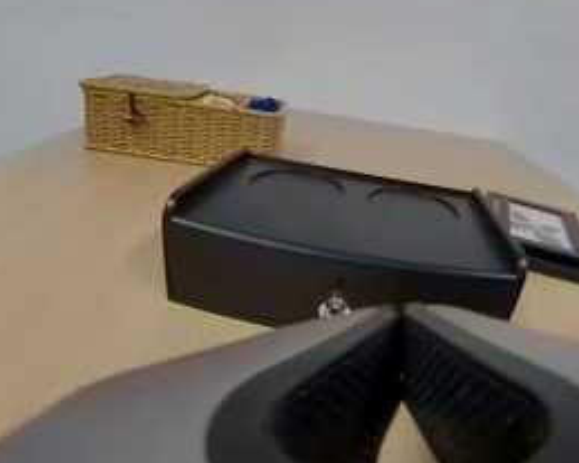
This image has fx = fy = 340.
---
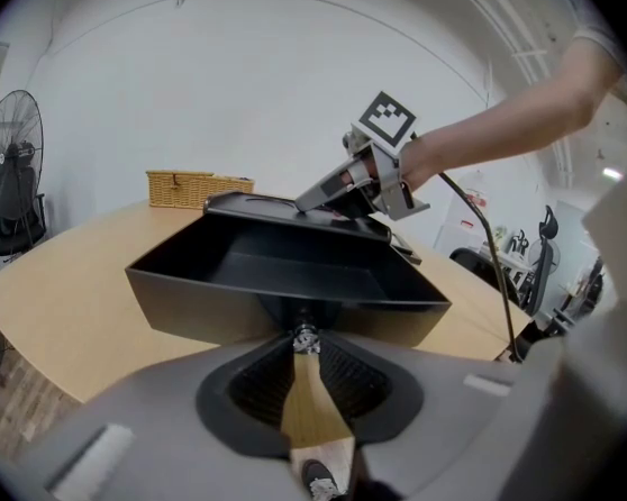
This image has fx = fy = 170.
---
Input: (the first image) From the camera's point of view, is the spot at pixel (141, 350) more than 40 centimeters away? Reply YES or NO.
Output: NO.
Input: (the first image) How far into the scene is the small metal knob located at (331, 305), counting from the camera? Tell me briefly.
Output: Approximately 22.0 centimeters.
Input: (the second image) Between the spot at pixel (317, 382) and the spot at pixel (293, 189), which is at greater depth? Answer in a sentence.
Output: The spot at pixel (293, 189), it's more distant.
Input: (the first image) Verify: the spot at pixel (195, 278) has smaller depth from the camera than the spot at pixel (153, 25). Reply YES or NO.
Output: YES.
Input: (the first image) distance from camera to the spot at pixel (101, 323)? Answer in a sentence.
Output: Its depth is about 23.4 centimeters.
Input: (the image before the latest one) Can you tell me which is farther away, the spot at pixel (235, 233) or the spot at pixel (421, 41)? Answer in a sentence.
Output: I'd go with the spot at pixel (421, 41).
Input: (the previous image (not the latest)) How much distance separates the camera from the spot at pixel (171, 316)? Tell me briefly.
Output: Somewhere near 24.8 centimeters.
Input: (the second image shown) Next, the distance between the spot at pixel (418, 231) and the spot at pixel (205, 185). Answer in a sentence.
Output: It comes to 144.1 centimeters.
